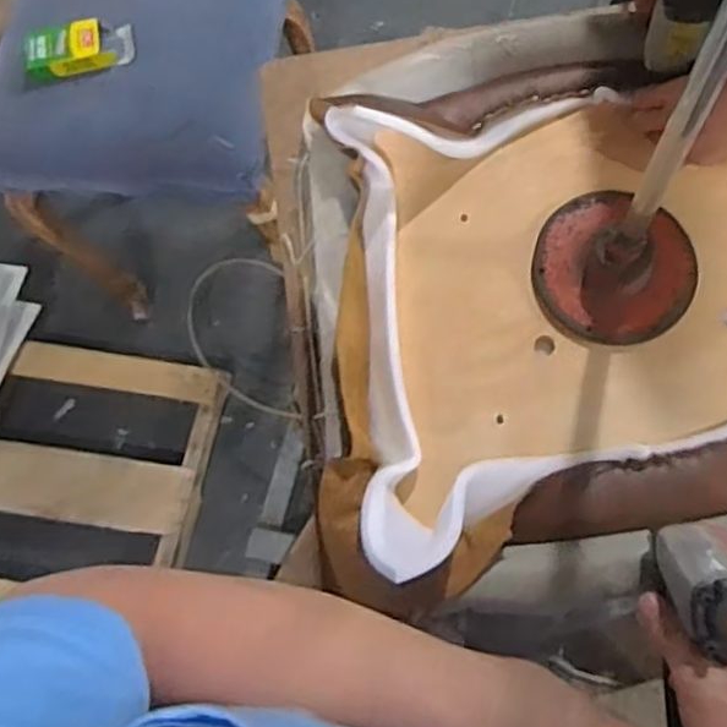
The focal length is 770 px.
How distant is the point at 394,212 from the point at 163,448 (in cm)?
126.5

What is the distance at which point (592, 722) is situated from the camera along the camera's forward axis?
0.391m

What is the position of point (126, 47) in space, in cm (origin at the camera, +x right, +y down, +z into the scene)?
(-36.9, -51.9, 125.7)

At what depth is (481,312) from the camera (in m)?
0.680

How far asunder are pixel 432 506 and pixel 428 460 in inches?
1.42

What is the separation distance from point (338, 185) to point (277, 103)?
171mm

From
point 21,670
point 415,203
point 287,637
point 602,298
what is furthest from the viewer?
point 415,203

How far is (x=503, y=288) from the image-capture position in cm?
68.2

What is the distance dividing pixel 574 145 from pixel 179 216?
1.477m

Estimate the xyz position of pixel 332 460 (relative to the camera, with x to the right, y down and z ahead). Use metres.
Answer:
(-0.017, 0.071, 0.637)

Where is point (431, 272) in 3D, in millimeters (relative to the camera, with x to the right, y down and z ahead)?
(68, -88, 699)

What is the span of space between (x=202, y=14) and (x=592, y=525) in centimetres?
105.7

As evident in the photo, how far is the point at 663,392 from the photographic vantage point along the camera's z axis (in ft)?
2.083

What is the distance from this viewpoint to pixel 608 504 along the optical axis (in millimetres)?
615

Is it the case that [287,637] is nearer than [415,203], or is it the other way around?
[287,637]

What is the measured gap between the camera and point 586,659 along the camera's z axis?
0.637m

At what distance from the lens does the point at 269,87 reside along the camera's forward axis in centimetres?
81.9

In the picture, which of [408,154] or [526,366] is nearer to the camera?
[526,366]

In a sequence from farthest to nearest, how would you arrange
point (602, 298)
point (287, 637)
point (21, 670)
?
point (602, 298), point (287, 637), point (21, 670)

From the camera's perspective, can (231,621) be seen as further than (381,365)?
No

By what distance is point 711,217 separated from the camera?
66.2cm

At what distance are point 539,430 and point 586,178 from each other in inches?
9.41

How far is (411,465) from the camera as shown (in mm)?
636
